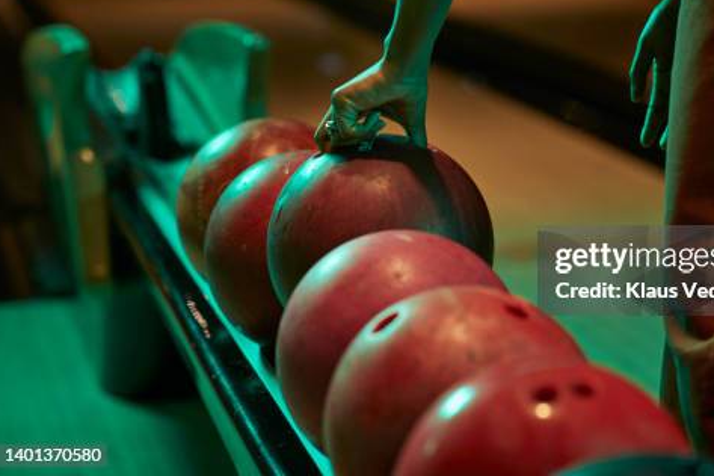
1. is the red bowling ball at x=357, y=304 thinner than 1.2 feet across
Yes.
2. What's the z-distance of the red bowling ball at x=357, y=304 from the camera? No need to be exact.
Around 6 feet.
